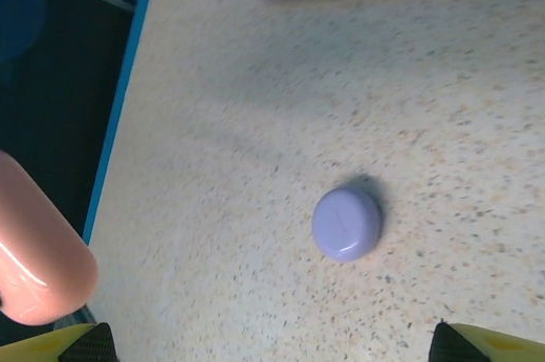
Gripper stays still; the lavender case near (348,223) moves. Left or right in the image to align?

left

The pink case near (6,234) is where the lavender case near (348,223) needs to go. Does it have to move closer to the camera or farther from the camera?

closer

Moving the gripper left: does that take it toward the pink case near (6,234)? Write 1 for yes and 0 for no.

1

